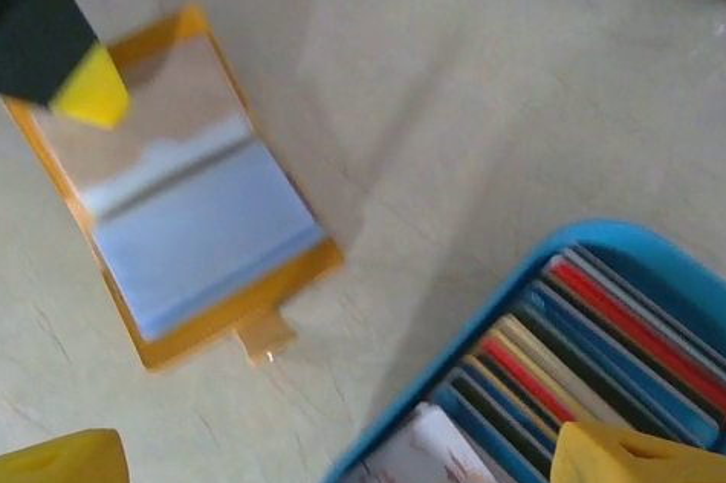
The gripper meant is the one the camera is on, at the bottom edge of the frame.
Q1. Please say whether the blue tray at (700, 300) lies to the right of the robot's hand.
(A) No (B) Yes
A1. B

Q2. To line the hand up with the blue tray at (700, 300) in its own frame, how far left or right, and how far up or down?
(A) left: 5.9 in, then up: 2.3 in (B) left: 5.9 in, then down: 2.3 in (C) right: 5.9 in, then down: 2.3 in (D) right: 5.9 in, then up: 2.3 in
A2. C

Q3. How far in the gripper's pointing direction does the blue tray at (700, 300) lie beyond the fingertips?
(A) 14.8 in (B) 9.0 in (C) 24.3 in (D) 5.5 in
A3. D

